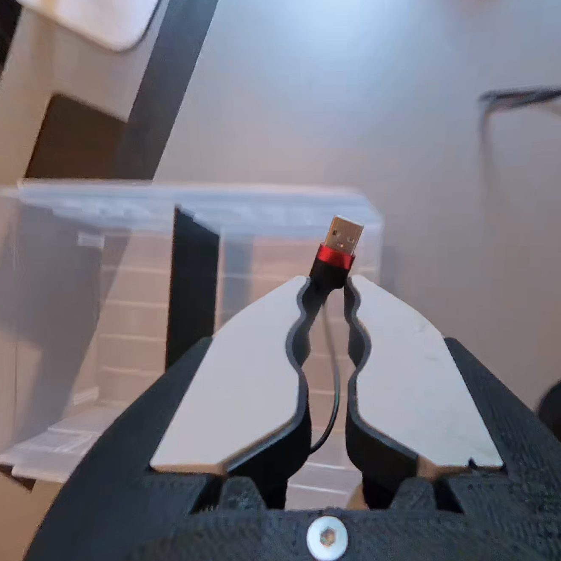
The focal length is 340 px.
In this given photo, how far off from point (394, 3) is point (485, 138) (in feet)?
0.467

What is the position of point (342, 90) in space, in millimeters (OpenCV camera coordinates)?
(59, -170, 316)

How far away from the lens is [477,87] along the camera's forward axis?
28.1cm

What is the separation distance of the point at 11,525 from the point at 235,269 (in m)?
0.386

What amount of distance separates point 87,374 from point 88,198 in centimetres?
18.6

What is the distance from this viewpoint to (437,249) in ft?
0.946

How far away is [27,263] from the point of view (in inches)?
12.56

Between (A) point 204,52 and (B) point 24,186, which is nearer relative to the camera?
(B) point 24,186

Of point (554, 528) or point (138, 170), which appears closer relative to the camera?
point (554, 528)

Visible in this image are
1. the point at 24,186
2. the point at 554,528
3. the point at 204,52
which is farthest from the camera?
the point at 204,52

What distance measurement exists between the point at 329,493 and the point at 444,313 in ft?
0.583

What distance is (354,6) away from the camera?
1.029ft

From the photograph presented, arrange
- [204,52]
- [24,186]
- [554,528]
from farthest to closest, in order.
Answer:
[204,52] → [24,186] → [554,528]

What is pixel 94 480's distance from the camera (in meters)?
0.064

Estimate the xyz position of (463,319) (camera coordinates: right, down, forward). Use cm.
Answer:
(16.4, 3.5, 28.0)

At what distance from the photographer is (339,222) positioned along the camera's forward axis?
0.433ft

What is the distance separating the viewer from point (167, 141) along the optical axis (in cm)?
36.6

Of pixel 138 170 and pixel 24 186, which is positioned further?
pixel 138 170

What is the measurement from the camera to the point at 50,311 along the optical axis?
13.28 inches

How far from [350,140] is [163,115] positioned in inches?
7.29

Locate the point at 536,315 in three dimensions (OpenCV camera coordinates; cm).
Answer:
(22.1, 3.0, 26.2)

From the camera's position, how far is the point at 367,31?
1.017 ft
